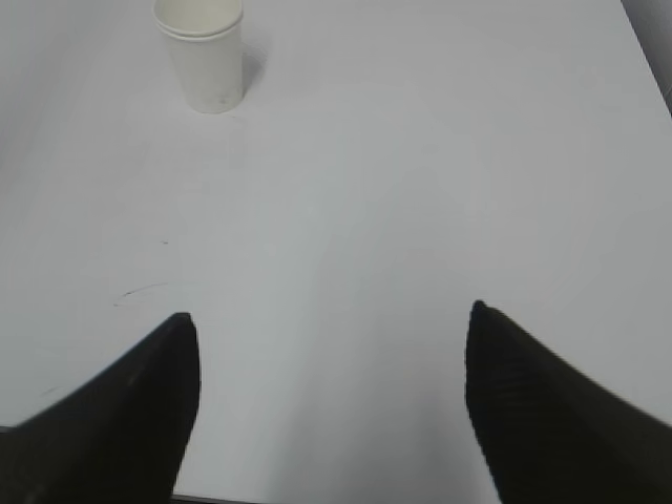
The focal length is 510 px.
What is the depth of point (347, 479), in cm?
29.7
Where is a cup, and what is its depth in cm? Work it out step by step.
Position in the image: (211, 76)
Edge pixels: (171, 56), (241, 56)
Size in the image = 241 - 171 = 70 px
Actual size: about 5.7 cm
Distance = focal length * actual size / size in the image = 510 * 5.7 / 70 = 41.5 cm
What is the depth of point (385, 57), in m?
0.534
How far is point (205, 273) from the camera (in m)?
0.374
